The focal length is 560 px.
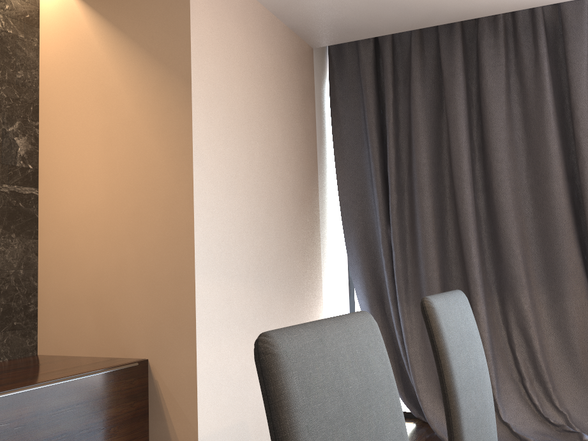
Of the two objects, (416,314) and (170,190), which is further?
(416,314)

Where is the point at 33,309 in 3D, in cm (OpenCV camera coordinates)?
(-125, 43, 287)

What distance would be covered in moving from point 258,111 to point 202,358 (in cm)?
131

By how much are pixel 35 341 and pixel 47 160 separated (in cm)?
88

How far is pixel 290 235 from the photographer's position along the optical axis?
324 centimetres

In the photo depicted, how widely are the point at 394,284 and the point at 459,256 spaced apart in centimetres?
46

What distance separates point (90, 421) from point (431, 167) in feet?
7.81

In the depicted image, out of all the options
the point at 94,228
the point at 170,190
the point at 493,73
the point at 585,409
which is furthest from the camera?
the point at 493,73

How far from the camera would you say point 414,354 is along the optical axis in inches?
135

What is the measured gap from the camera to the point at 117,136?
269cm

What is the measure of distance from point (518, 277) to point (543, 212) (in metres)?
0.43

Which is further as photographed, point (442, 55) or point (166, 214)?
point (442, 55)

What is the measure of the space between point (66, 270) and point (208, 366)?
2.91 feet

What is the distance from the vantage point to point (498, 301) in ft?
11.1

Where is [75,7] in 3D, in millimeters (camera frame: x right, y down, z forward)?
(-1061, -1046, 2881)

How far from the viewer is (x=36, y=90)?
2970 millimetres

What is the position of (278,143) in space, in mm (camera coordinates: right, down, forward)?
(-86, -433, 3176)

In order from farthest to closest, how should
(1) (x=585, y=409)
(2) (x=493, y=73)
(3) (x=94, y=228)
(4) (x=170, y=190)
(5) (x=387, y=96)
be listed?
(5) (x=387, y=96)
(2) (x=493, y=73)
(1) (x=585, y=409)
(3) (x=94, y=228)
(4) (x=170, y=190)

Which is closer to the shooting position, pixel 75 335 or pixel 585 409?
pixel 75 335

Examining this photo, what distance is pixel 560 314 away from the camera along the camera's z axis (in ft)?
10.6

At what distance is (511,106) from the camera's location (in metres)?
3.43

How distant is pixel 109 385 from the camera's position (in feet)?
7.64

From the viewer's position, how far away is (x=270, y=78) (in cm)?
315
